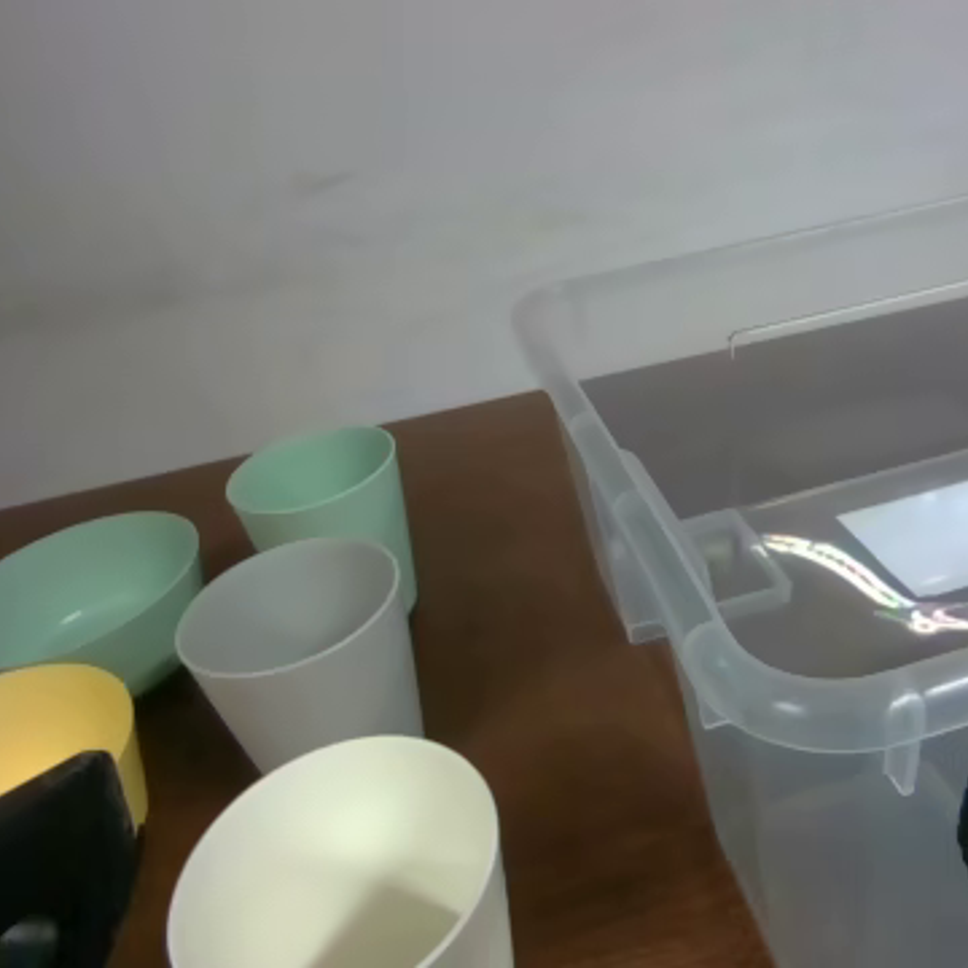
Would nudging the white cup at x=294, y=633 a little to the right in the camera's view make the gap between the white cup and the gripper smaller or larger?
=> Smaller
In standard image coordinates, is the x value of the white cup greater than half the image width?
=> No
